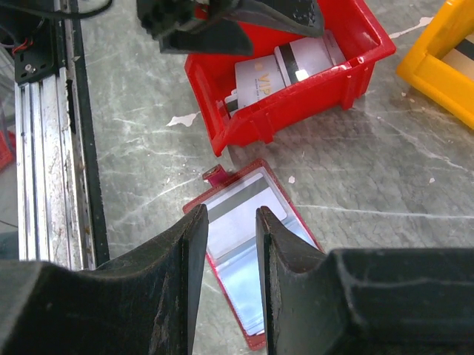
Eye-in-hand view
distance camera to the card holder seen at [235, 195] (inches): 12.0
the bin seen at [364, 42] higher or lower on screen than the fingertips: higher
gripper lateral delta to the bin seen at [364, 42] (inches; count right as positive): +4.5
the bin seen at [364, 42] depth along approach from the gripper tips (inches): 7.0
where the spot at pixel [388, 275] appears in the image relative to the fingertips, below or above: below
